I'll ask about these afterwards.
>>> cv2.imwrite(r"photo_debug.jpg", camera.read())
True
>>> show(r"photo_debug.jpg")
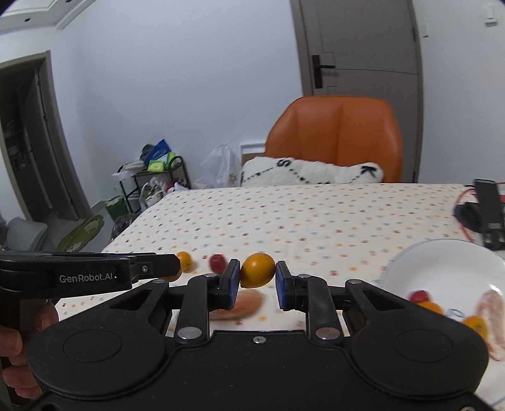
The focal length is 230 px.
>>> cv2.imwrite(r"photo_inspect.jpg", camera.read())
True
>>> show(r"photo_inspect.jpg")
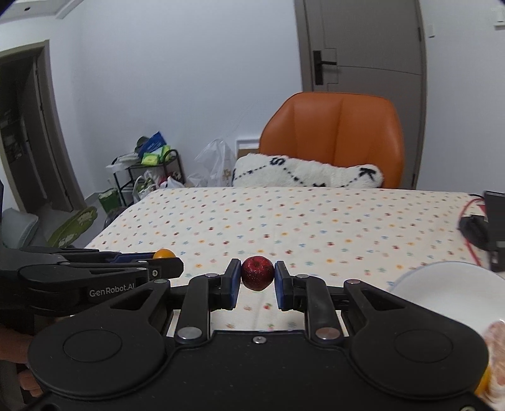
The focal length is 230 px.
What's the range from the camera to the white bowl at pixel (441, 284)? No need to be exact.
18 centimeters
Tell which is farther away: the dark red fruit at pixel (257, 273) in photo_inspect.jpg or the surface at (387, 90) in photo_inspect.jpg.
The surface at (387, 90) in photo_inspect.jpg
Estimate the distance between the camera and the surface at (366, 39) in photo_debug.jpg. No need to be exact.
115 centimeters
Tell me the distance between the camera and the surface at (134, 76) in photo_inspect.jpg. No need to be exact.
154 centimeters
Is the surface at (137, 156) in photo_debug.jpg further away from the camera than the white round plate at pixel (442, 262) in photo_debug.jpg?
Yes
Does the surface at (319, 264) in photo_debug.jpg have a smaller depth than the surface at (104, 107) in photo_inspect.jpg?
Yes
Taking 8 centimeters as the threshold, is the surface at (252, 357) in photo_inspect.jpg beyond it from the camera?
No
